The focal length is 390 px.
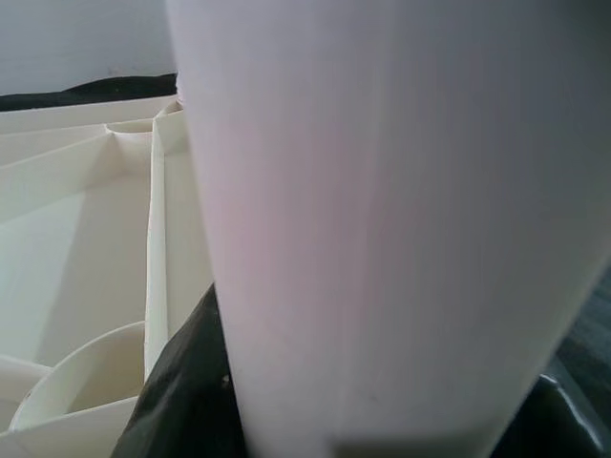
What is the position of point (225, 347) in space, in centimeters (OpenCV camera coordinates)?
(-1.3, 2.0, 6.1)

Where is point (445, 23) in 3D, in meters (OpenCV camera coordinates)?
(0.015, -0.022, 0.041)

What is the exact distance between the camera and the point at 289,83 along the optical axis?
47 millimetres

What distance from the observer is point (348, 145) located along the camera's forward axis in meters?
0.049

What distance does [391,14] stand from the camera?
41mm

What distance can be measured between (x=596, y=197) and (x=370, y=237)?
0.028 meters

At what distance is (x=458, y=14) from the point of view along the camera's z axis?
41mm

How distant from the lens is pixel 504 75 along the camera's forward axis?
0.145 ft

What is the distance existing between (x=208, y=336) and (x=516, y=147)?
5.3cm

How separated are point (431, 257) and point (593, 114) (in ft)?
0.081

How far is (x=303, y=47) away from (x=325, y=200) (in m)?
0.019

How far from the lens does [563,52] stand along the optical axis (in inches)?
1.67

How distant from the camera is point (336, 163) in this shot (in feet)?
0.162

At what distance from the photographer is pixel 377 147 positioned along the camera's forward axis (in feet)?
0.158

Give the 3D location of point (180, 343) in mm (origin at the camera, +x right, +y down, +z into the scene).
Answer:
(-21, 20, 64)

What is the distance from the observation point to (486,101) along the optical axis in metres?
0.045
